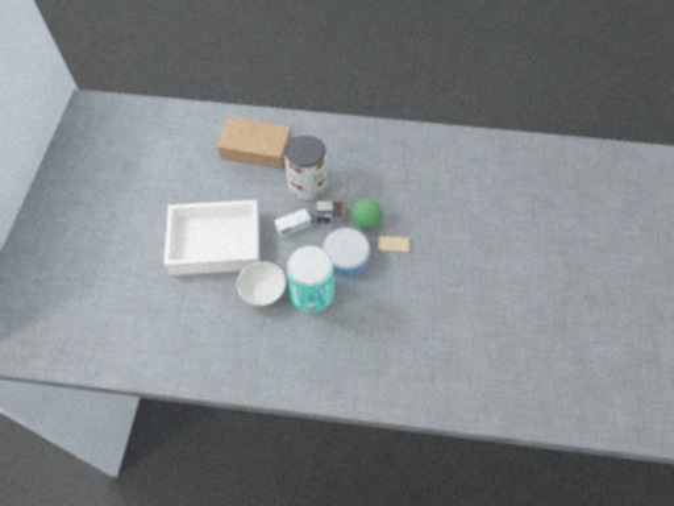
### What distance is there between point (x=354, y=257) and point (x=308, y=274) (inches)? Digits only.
5.1

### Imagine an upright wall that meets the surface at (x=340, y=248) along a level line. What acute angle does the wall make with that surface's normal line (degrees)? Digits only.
0

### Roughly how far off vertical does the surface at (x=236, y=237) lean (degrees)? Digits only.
90

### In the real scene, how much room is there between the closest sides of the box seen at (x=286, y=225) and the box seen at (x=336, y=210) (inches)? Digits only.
0.5

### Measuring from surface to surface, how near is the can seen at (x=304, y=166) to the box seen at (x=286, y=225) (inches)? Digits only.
1.2

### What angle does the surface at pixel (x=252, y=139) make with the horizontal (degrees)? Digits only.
0

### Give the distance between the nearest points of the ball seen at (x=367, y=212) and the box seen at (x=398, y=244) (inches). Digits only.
0.7

